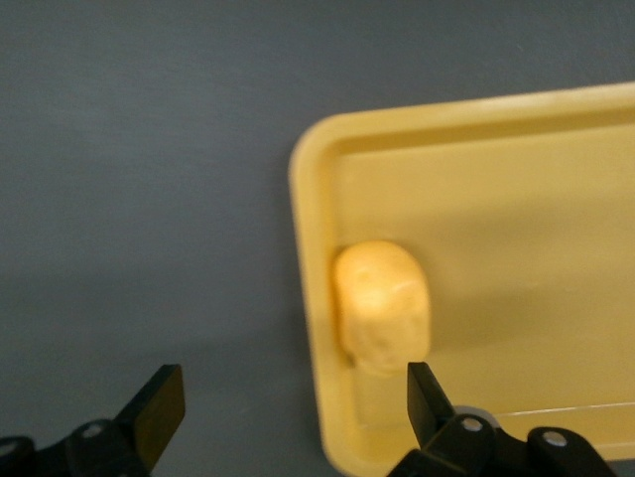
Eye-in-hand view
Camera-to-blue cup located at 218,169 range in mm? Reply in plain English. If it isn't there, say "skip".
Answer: skip
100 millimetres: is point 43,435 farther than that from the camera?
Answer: Yes.
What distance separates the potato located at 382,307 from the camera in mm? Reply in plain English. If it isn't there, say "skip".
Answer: Somewhere near 233 millimetres.
